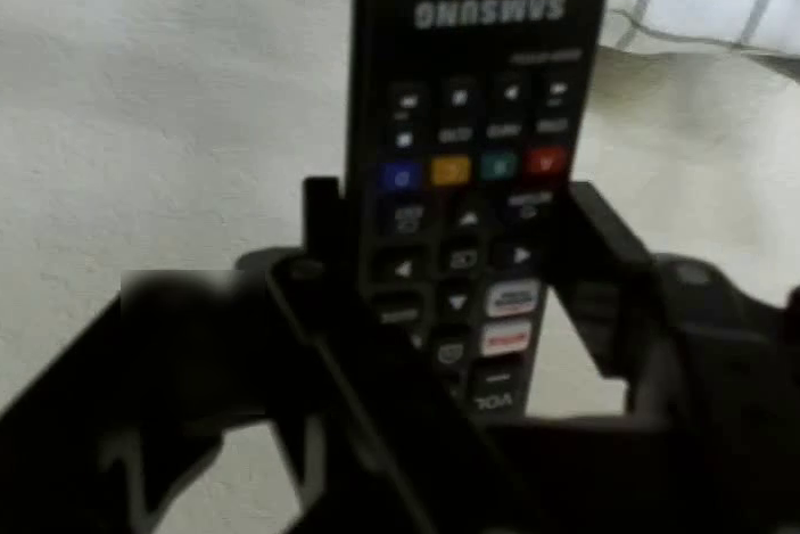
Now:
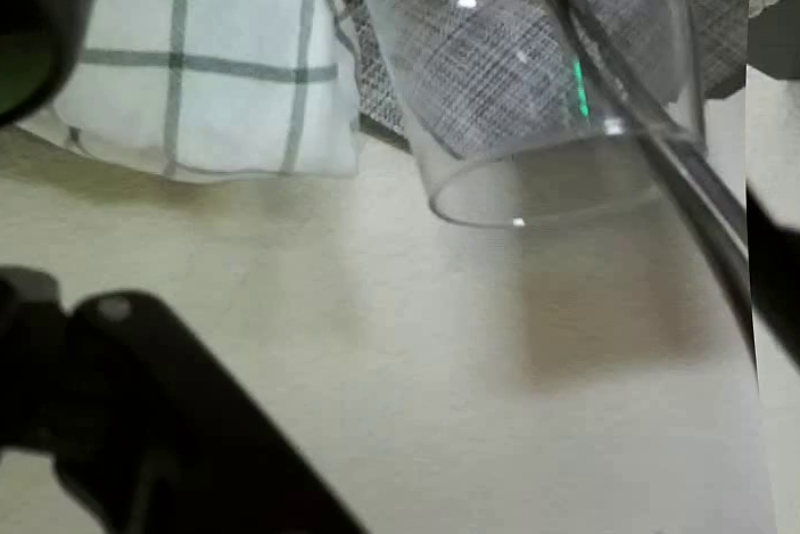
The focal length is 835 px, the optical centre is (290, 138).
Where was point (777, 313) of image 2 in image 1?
on the gripper
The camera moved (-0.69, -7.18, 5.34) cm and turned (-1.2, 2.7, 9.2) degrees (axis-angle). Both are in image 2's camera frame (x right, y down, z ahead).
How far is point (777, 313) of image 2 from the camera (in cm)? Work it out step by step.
Same point in image 1: it moves with the camera, so can't triangulate
Estimated depth ~ 12.4 cm
